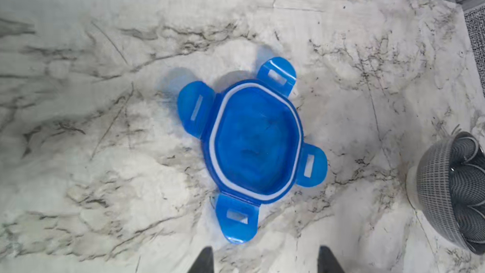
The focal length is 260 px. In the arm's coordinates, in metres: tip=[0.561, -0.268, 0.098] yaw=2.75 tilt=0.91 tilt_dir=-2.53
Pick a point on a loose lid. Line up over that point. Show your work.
Loose lid: pixel (252, 141)
Spot straight below the gripper: (185, 229)
Error right in the image: about 0.044 m
Error up in the image: about 0.053 m
Image right, in the arm's axes = (cos(yaw), sin(yaw)) = (cos(2.75), sin(2.75)) = (-0.924, 0.382)
Image up, in the arm's axes = (-sin(yaw), cos(yaw)) = (-0.382, -0.924)
Move = error right * image right + error up * image up = 0.044 * (-0.924, 0.382) + 0.053 * (-0.382, -0.924) = (-0.061, -0.032) m
New position = tip + move = (0.561, -0.268) + (-0.061, -0.032) = (0.500, -0.300) m
Distance to move = sqrt((-0.061)^2 + (-0.032)^2) = 0.069 m
Lined up before moving (within 0.02 m)? 0.069 >= 0.02, so no
